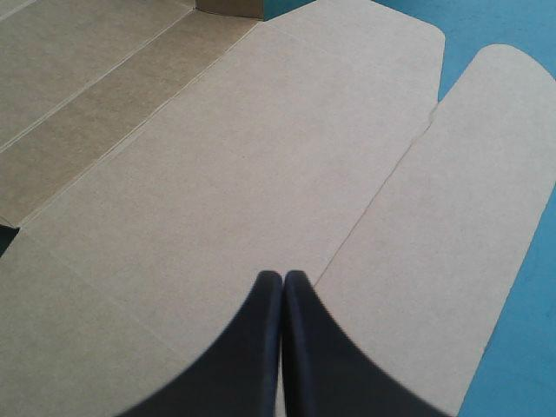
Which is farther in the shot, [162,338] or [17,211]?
[17,211]

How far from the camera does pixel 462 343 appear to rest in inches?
9.70

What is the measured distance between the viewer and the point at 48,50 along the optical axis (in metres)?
0.421

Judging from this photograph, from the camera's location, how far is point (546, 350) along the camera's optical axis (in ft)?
0.795

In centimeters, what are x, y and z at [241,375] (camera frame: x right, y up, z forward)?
(-0.6, -3.1, 7.0)

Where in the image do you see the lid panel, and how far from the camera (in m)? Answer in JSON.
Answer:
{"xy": [218, 156], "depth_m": 0.334}

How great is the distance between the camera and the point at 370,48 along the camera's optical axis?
1.327 feet

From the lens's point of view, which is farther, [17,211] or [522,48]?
[522,48]

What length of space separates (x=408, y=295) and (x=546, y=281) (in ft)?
0.278

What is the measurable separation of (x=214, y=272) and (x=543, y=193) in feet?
0.765

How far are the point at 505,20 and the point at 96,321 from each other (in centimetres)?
44.0

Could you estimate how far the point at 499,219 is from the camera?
11.48 inches

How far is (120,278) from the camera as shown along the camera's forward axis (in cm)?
27.8

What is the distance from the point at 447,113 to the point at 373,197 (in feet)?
0.353

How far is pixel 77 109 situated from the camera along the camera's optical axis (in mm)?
373

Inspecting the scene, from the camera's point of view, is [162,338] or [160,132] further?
[160,132]

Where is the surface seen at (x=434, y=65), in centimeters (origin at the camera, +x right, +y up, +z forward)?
(14.1, 11.0, 38.7)

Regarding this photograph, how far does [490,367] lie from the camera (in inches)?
9.40
